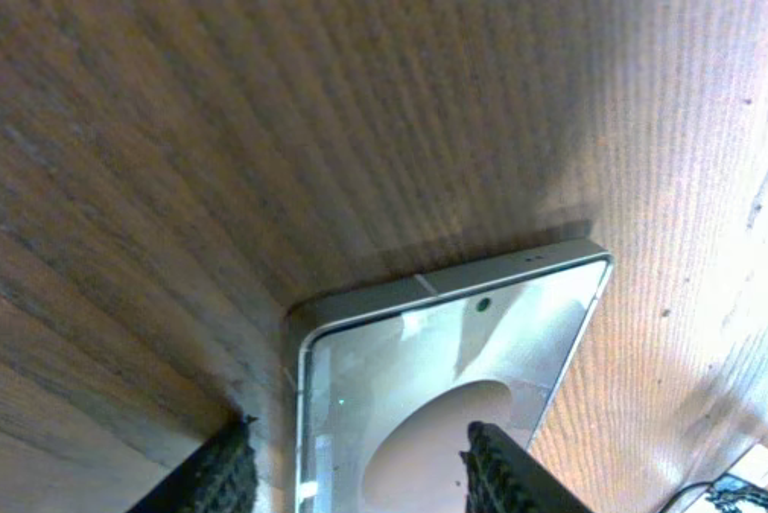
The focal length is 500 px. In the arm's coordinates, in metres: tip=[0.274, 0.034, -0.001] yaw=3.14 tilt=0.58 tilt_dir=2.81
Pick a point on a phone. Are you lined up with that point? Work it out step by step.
Phone: at (441, 366)
Going straight down, the gripper lands at: (345, 423)
Error right in the picture ≈ 0.023 m
Error up in the picture ≈ 0.005 m
Picture right, in the arm's axes = (cos(yaw), sin(yaw)) = (cos(3.14), sin(3.14)) = (-1.000, 0.002)
Picture up, in the arm's axes = (-sin(yaw), cos(yaw)) = (-0.002, -1.000)
Move = error right * picture right + error up * picture up = 0.023 * (-1.000, 0.002) + 0.005 * (-0.002, -1.000) = (-0.023, -0.005) m
Goal = tip + move = (0.274, 0.034) + (-0.023, -0.005) = (0.251, 0.029) m
Length of the move = sqrt((-0.023)^2 + (-0.005)^2) = 0.024 m
Lined up (within 0.02 m)? 0.024 >= 0.02, so no
